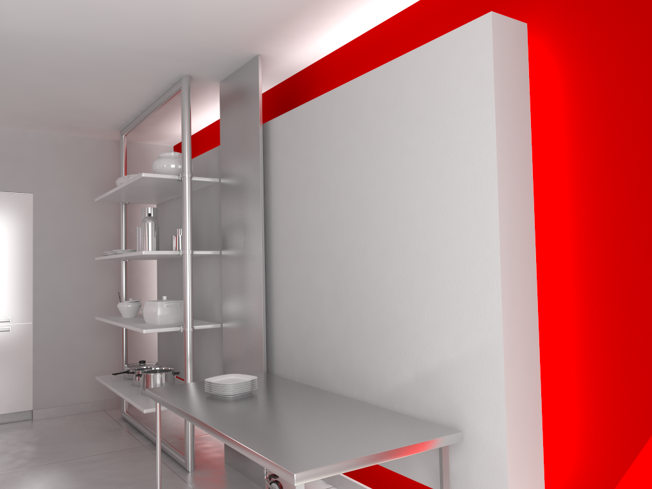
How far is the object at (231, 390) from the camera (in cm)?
280.7
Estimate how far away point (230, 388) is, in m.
2.80
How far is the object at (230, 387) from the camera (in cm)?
280.8
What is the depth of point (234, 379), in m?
2.80
